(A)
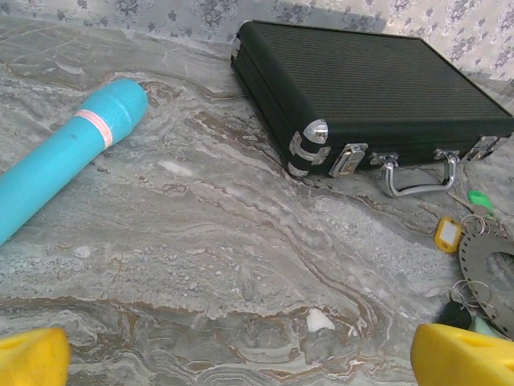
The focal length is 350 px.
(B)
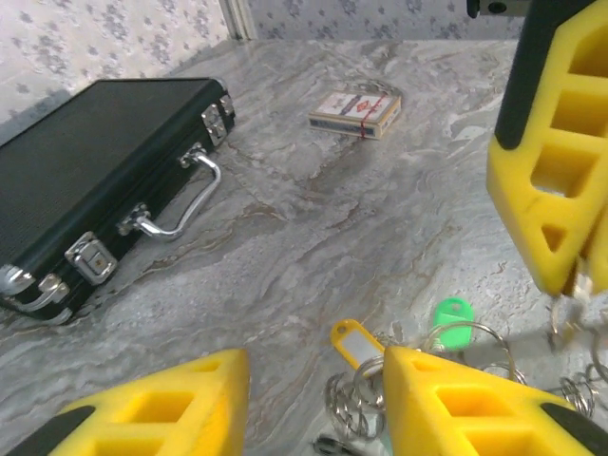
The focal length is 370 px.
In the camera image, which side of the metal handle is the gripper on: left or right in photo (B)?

right

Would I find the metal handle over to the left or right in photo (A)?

right

